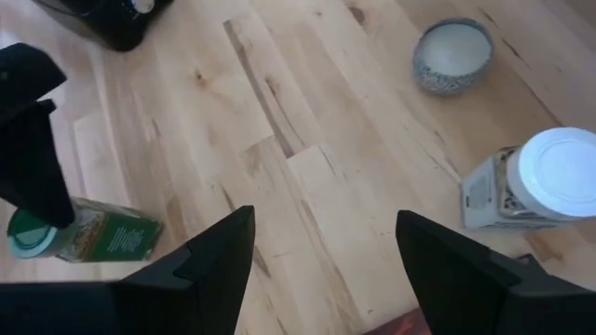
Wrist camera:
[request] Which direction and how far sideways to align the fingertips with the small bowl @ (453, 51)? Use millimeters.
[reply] right by 118
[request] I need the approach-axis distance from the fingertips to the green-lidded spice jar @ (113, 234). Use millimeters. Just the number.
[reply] 113
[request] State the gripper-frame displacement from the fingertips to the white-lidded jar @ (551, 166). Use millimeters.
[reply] right by 111, up by 7, forward by 40
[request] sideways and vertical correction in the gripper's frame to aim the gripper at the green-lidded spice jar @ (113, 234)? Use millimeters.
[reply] left by 162, down by 79
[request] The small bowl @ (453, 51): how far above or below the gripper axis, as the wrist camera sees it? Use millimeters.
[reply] up by 60
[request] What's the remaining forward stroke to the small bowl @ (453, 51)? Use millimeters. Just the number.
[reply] 173
